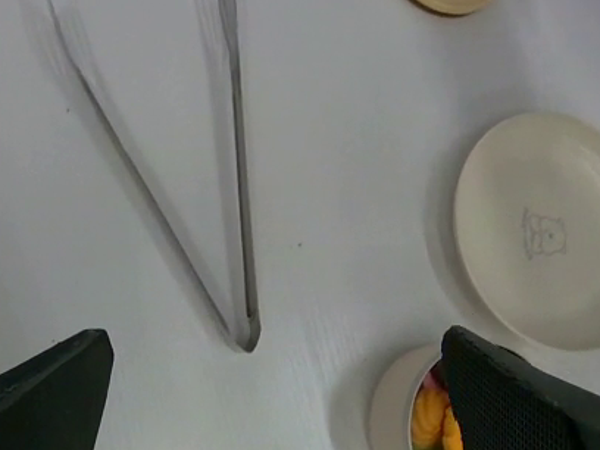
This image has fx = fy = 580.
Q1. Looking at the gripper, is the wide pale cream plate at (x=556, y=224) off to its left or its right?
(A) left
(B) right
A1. B

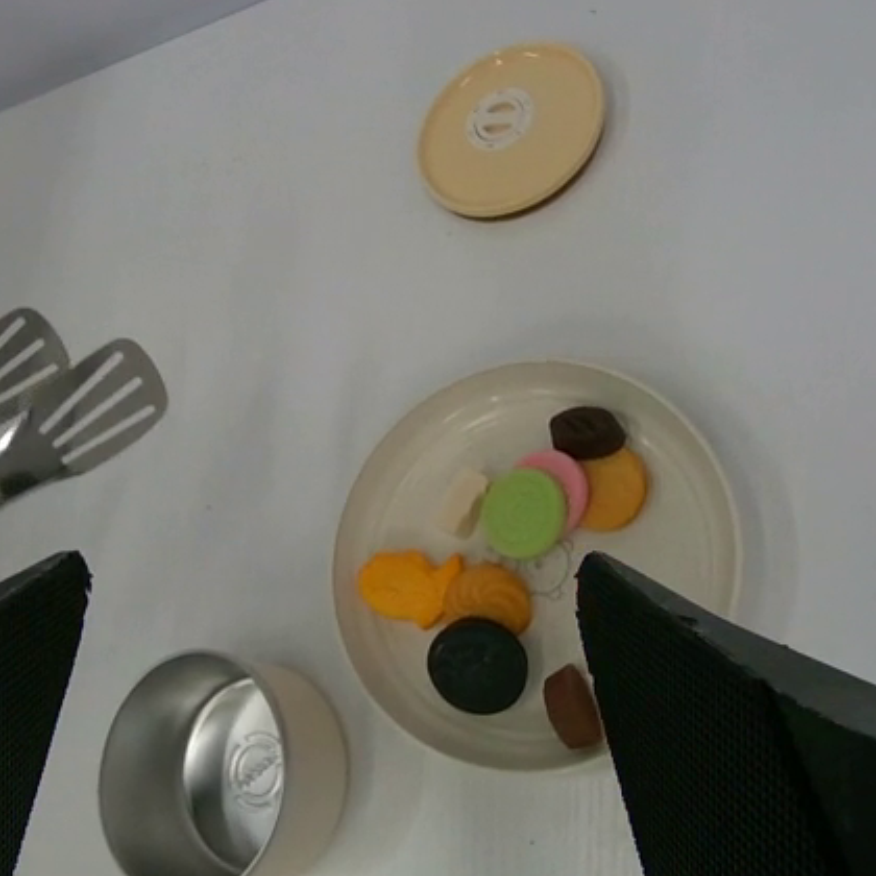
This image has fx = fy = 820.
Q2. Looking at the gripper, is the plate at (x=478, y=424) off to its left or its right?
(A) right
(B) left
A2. A

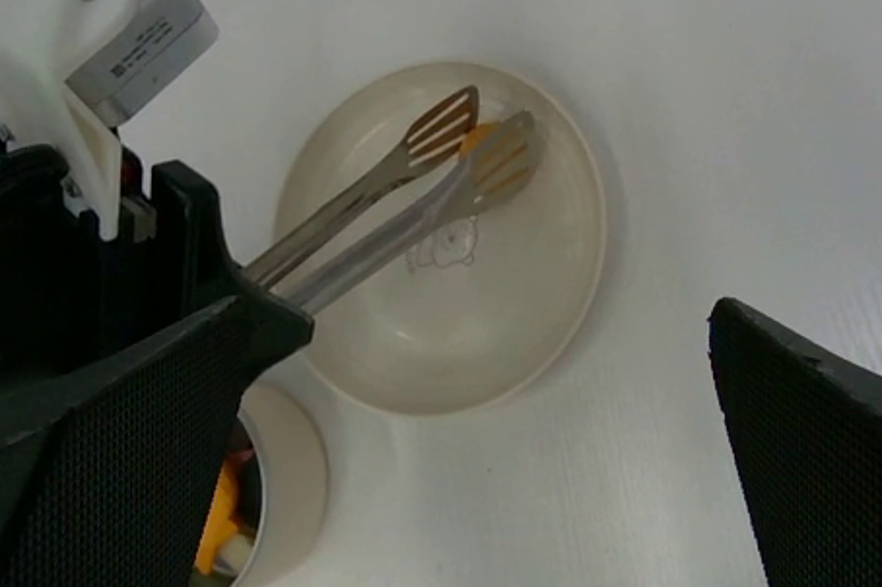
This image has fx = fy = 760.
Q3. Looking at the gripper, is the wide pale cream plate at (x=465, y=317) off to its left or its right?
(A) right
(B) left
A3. B

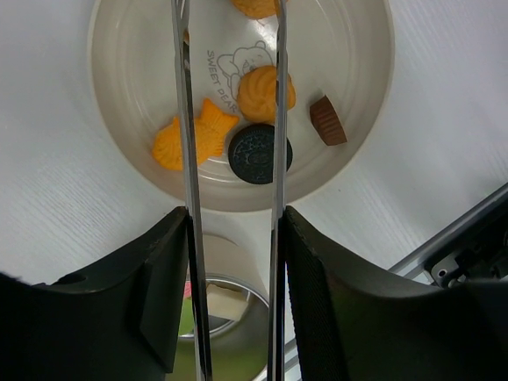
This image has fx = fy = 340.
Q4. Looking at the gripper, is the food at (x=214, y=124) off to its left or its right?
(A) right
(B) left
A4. B

